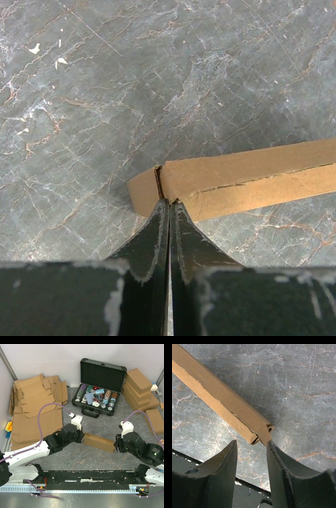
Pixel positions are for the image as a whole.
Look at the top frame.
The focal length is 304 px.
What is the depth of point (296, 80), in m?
0.338
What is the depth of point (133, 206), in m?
0.269
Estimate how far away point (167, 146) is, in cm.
29.3
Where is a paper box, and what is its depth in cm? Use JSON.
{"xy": [306, 171], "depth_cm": 16.3}
